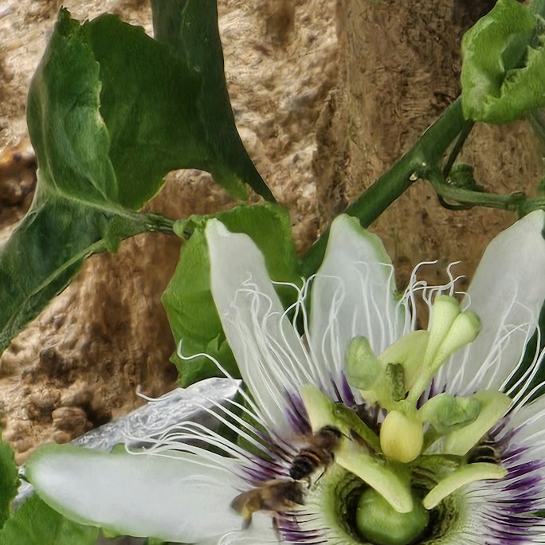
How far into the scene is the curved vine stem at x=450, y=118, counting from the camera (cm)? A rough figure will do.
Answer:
28
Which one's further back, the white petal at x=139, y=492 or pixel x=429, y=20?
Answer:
pixel x=429, y=20
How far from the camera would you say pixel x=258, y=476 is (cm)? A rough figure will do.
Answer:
25
